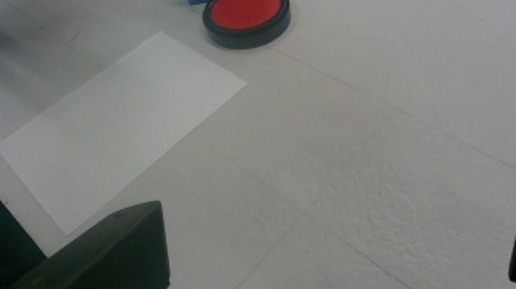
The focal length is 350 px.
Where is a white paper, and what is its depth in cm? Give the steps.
Pixel: (93, 141)
Endpoints: (32, 191), (195, 55)
Apparent size = sqrt((195 - 32)^2 + (191 - 55)^2) = 212 px
Actual size: about 14.4 cm
Depth = focal length * actual size / apparent size = 350 * 14.4 / 212 = 23.8 cm
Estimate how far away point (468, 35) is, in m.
0.247
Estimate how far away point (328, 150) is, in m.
0.210
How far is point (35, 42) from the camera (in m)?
0.292
